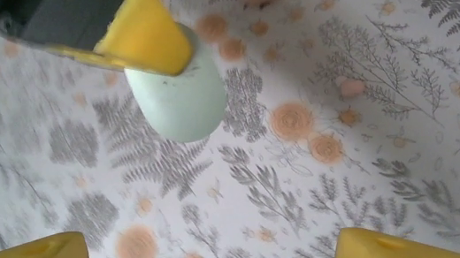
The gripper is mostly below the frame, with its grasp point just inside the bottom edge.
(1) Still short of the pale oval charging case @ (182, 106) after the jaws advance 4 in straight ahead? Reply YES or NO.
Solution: NO.
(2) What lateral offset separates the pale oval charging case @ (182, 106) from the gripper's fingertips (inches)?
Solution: From here, 0.5 in to the left.
